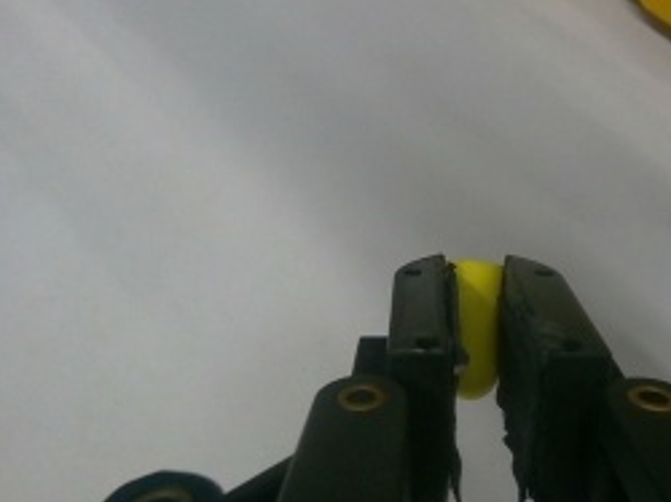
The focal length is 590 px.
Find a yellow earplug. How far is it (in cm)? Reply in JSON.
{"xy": [476, 272], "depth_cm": 10.2}
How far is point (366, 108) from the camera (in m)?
0.19
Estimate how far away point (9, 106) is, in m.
0.20
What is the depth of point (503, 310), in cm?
9.5
